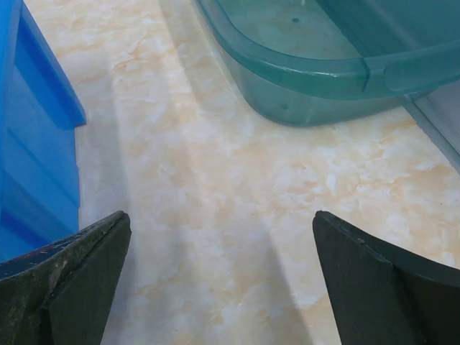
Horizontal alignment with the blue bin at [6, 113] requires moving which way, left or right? left
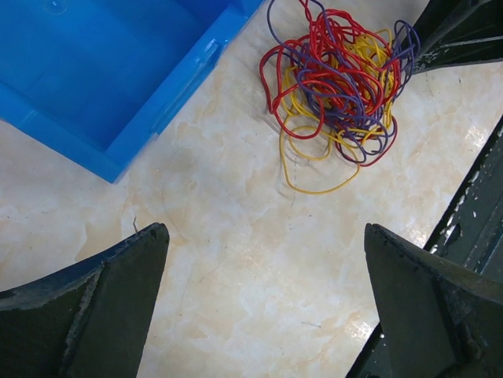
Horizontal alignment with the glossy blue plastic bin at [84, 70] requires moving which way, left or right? left
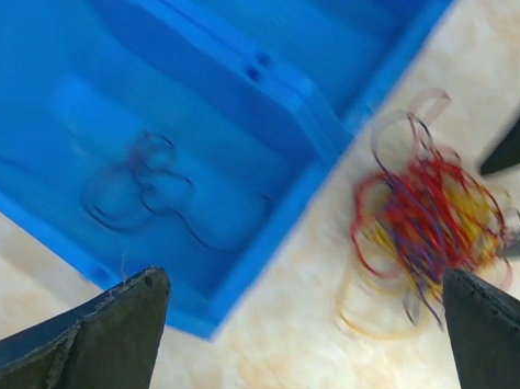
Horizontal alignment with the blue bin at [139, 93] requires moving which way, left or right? left
